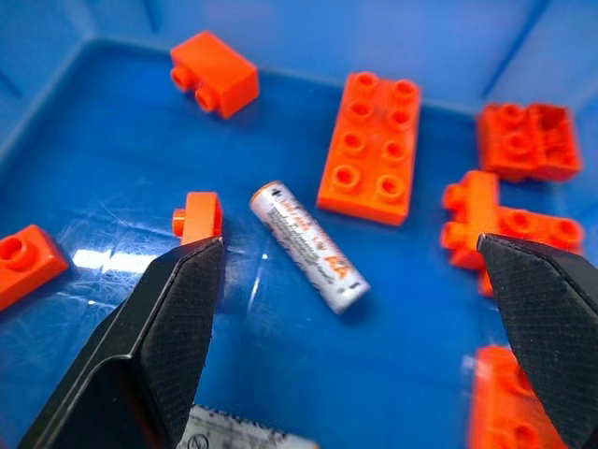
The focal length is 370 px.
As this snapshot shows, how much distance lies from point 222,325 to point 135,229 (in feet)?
0.163

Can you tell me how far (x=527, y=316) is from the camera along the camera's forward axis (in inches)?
3.26

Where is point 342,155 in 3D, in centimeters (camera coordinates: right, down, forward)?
(1.9, -2.7, 14.4)

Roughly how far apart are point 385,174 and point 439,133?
0.147 feet

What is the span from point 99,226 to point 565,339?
14.3cm

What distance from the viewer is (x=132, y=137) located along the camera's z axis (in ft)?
0.511

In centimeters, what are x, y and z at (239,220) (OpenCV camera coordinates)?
(-2.1, -0.1, 14.2)

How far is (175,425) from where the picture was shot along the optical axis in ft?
0.223

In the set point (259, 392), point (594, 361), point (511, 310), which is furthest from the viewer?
point (259, 392)

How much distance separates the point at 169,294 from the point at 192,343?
16 mm

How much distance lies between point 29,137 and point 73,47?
0.169 ft

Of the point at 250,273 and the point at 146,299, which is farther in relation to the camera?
the point at 250,273

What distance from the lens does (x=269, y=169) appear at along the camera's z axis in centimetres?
15.2

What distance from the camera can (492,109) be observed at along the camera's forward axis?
0.526 ft

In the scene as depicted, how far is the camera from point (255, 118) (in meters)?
0.164

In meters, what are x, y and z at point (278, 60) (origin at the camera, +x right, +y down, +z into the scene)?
(-0.007, -0.077, 0.172)

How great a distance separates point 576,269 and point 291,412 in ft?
0.278

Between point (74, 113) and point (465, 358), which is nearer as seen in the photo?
point (465, 358)

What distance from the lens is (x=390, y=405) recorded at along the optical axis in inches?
4.52

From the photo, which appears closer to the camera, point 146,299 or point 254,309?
point 146,299

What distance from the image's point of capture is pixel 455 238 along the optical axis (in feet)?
0.425

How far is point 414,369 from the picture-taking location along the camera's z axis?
4.71 inches

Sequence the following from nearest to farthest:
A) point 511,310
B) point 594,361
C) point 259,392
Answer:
point 594,361, point 511,310, point 259,392
